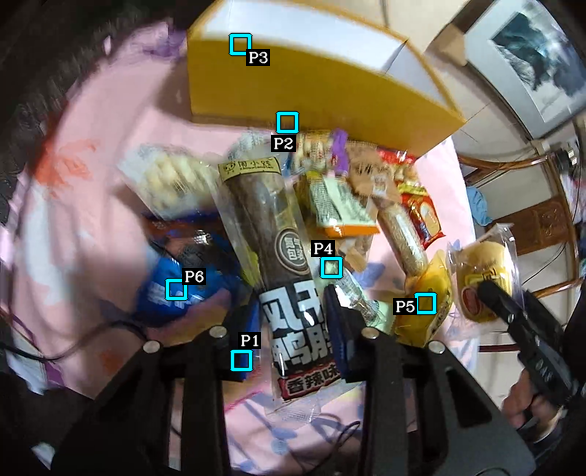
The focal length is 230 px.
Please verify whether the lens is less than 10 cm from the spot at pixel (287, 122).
No.
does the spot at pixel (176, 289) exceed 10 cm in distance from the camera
Yes.
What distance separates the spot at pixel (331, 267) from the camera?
21.2 cm.
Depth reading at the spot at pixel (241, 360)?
6.7 cm.
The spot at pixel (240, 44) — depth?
13.4 cm.
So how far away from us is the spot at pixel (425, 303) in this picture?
21.3 cm.
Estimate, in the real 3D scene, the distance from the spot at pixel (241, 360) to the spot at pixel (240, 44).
21.2 cm.
